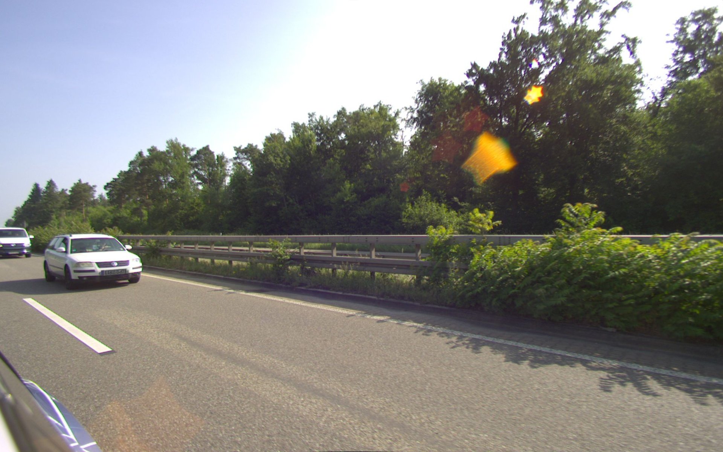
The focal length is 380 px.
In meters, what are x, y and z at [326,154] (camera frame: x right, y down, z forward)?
(-4.25, -9.93, 54.74)

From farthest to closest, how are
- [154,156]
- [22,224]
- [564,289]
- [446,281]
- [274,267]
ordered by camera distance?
[154,156] > [22,224] > [274,267] > [446,281] > [564,289]

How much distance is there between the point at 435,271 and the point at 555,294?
244 centimetres

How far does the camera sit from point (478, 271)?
677 centimetres

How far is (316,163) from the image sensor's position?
51778 mm

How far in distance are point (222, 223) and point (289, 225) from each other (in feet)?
76.0

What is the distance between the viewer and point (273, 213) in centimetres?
5116

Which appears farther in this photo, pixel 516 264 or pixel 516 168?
pixel 516 168

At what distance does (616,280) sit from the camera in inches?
195

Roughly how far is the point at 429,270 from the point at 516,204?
28.3 meters

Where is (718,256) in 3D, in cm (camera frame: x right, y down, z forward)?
(444, 38, 461)

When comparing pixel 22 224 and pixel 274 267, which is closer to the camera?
pixel 274 267

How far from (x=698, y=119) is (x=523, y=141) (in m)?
10.6

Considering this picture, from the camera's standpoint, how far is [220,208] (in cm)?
6876

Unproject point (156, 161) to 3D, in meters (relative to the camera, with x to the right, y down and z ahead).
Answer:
(-42.18, -13.00, 79.34)

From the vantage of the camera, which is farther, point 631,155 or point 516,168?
point 631,155

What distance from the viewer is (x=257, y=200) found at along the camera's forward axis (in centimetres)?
4849

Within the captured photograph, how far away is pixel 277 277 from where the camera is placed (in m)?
10.1

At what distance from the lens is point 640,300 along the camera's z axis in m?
4.74

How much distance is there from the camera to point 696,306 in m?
4.45

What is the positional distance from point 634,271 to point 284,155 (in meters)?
48.5

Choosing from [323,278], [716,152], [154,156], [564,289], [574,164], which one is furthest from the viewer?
[154,156]

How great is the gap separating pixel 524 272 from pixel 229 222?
67759 mm
